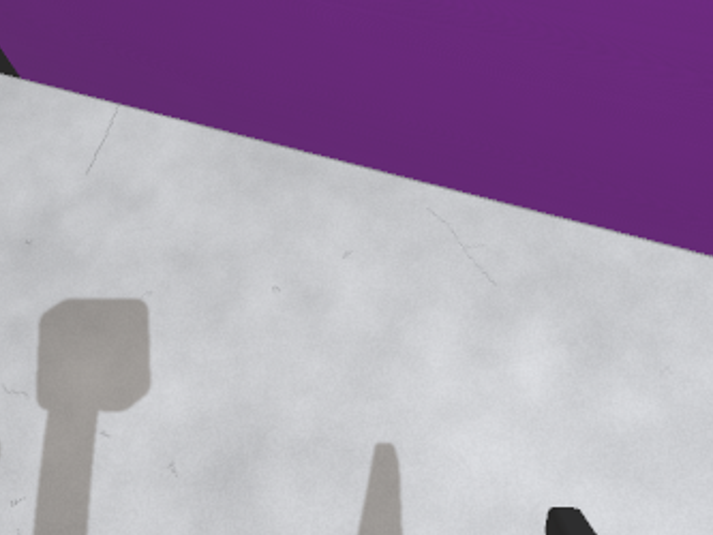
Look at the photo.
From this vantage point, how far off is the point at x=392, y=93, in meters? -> around 0.692 meters
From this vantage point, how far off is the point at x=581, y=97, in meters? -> around 0.622 meters
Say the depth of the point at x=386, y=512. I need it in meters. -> around 0.208 meters
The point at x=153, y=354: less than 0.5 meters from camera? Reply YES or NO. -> YES
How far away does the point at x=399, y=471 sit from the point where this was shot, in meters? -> around 0.212 meters
